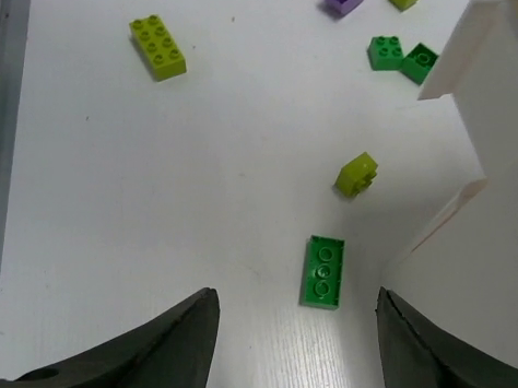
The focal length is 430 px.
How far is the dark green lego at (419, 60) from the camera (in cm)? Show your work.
Actual size ~ 4.1 cm
Edges: (409, 77), (427, 48)
Size in pixels = sqrt((427 - 409)**2 + (77 - 48)**2) = 34 px
Depth = focal length * actual size / size in pixels = 430 * 4.1 / 34 = 51.9 cm
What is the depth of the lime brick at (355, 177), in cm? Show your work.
Actual size ~ 4.4 cm
Edges: (338, 189), (376, 163)
Size in pixels = sqrt((376 - 338)**2 + (189 - 163)**2) = 46 px
Depth = focal length * actual size / size in pixels = 430 * 4.4 / 46 = 41.1 cm
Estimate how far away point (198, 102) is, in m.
0.435
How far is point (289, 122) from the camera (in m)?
0.444
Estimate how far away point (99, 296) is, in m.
0.353
